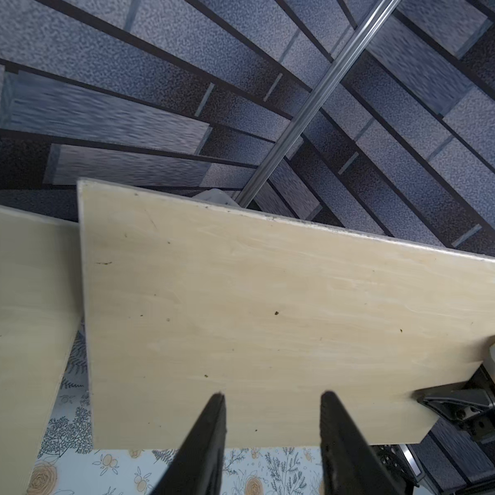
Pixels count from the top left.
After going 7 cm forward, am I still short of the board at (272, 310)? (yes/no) Yes
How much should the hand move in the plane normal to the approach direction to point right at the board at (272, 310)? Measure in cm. 0.2 cm to the right, 6.5 cm down
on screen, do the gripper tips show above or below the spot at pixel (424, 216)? Below
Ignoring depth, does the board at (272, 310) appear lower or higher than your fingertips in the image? Higher
